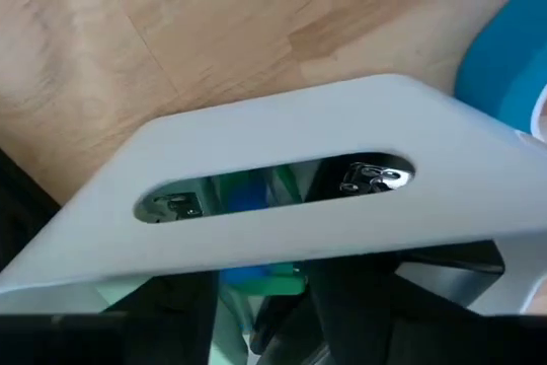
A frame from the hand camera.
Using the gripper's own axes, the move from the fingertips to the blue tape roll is 0.07 m to the right, 0.05 m up and 0.00 m forward.
